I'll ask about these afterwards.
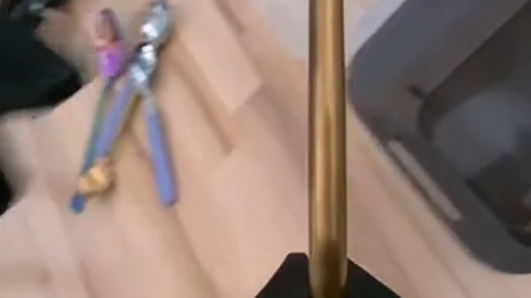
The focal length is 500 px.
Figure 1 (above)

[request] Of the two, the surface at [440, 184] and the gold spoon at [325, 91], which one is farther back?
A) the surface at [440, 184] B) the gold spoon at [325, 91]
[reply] A
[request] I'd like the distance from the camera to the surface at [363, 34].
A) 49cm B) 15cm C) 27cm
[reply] C
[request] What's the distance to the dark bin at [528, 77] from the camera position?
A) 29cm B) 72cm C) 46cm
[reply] A
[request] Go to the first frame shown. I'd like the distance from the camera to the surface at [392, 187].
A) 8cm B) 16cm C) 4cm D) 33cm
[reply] D
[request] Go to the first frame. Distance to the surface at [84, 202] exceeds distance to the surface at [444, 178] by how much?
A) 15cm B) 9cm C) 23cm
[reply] C
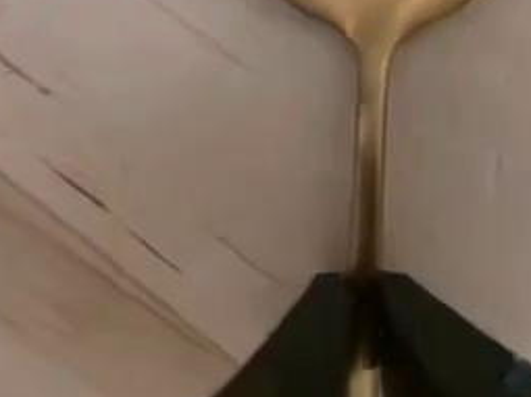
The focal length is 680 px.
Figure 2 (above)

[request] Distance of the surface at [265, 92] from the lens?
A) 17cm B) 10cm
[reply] B
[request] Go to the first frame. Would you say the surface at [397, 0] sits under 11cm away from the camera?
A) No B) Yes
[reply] A
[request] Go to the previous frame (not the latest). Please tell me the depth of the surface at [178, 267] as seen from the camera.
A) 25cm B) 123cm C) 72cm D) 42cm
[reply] D
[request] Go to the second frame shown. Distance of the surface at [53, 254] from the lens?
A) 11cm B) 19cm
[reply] A
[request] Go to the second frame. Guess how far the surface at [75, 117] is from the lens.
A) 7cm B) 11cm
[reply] B
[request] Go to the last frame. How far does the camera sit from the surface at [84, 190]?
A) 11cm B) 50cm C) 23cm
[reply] A
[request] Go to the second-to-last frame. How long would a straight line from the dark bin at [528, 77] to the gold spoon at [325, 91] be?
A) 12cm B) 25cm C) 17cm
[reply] B
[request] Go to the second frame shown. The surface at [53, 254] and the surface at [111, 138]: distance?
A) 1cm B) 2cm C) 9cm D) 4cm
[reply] B
